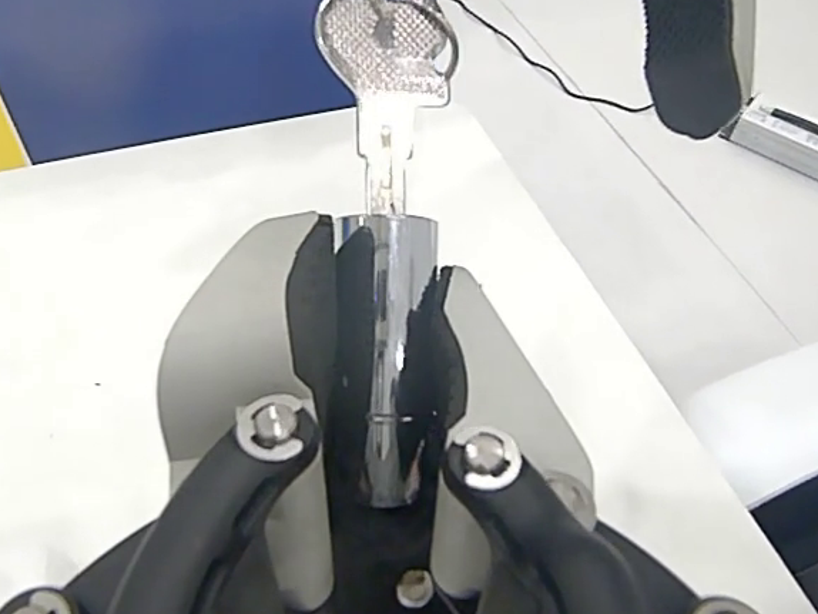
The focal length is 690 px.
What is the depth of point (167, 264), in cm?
49.5
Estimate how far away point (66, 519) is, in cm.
37.1
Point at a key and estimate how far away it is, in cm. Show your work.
Pixel: (385, 47)
Endpoints: (347, 86), (458, 54)
Apparent size = √((458 - 347)² + (86 - 54)²) = 116 px
True size ≈ 2.4 cm
Depth = focal length · true size / apparent size = 690 · 2.4 / 116 = 14.3 cm
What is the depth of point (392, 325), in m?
0.117
